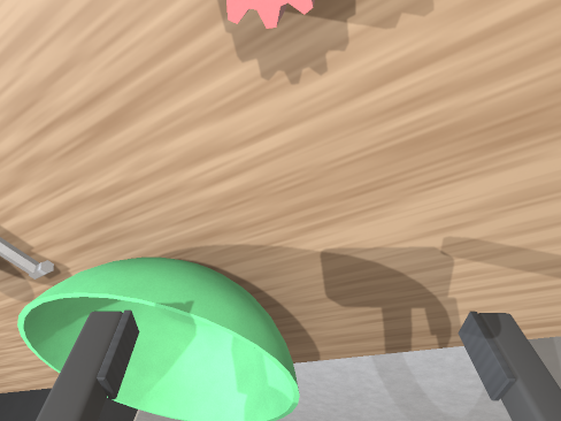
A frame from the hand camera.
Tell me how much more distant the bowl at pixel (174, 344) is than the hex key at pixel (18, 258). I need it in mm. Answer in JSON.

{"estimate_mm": 36}

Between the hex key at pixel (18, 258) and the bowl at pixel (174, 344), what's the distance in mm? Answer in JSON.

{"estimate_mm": 120}

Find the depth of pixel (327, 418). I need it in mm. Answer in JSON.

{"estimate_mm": 2339}

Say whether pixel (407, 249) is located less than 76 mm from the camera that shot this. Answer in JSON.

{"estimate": false}

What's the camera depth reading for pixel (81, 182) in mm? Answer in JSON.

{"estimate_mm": 174}

